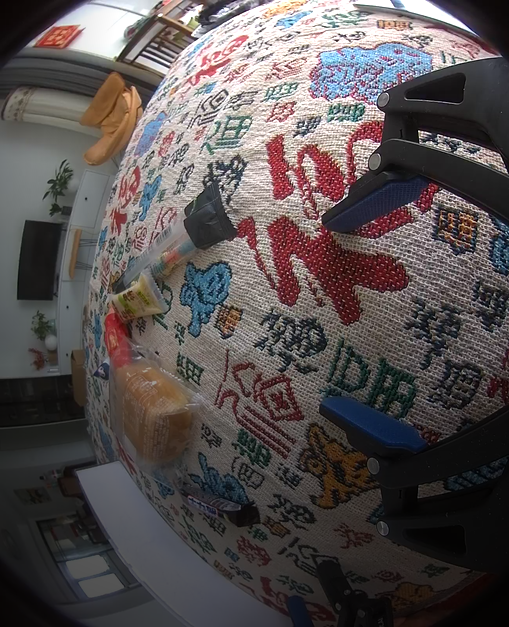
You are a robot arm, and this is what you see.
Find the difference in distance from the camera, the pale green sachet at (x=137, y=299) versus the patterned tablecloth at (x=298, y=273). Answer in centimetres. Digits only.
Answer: 8.3
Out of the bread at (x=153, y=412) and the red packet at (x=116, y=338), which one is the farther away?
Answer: red packet
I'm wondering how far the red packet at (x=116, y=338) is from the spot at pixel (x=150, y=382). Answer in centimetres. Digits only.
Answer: 11.8
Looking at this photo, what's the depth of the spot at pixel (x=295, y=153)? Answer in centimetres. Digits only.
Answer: 12.8
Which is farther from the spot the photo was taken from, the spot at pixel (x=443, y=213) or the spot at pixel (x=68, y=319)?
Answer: spot at pixel (x=68, y=319)
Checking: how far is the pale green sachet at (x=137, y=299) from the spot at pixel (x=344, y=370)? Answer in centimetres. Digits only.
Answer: 19.2
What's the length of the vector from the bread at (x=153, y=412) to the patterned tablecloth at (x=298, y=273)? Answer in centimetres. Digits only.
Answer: 13.5
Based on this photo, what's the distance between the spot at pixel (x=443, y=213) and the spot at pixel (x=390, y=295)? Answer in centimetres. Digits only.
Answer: 4.9
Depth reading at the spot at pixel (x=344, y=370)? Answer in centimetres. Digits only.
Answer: 11.2
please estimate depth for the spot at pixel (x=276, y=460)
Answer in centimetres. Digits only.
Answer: 13.5
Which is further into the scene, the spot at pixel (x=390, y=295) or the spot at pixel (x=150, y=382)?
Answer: spot at pixel (x=150, y=382)
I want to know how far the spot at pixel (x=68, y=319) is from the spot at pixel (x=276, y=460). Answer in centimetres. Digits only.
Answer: 290.1
